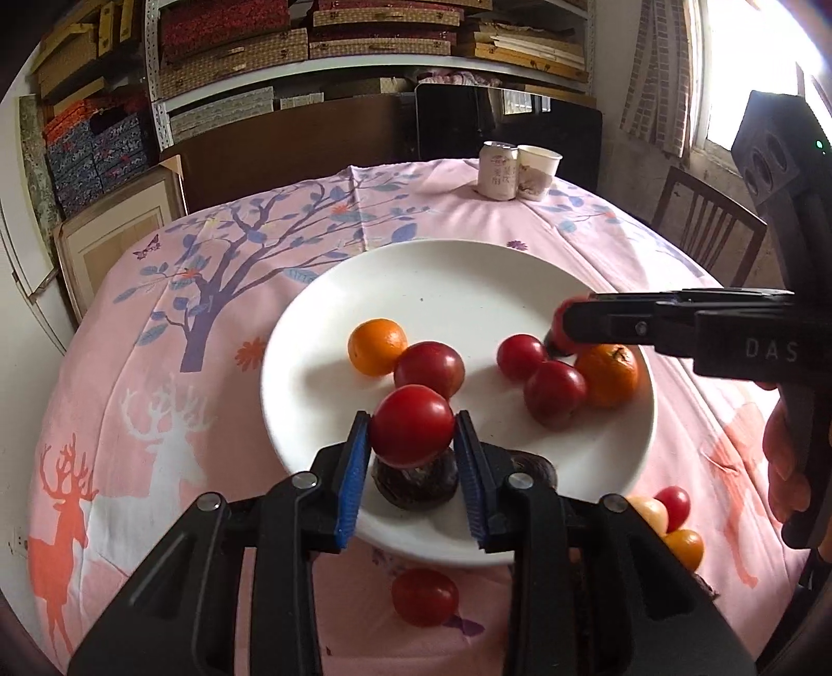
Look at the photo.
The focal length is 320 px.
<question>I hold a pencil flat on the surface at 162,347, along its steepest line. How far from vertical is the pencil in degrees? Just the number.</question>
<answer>90</answer>
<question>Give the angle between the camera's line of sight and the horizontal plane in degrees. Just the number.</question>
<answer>46</answer>
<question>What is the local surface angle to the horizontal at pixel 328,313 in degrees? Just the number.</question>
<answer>37</answer>
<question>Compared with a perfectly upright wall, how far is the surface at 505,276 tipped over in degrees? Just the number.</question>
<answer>53</answer>
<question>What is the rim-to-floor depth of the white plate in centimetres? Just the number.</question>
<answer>3</answer>
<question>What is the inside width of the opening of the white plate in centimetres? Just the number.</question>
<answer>24</answer>
